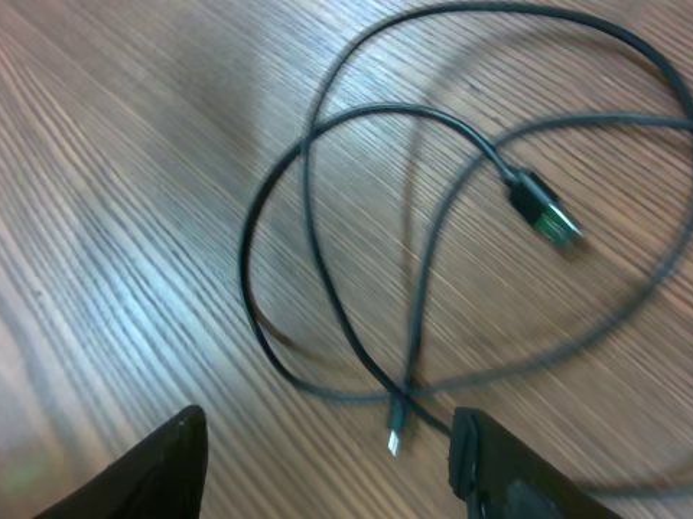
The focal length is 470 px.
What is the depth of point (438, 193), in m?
0.192
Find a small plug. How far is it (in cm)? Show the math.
Position in the image: (532, 196)
Edge pixels: (512, 178), (576, 242)
Size in pixels = √((576 - 512)² + (242 - 178)²) = 91 px
Physical size ≈ 3.3 cm
Depth = focal length × physical size / size in pixels = 470 × 3.3 / 91 = 17.0 cm
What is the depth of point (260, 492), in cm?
21.5
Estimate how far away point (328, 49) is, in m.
0.213
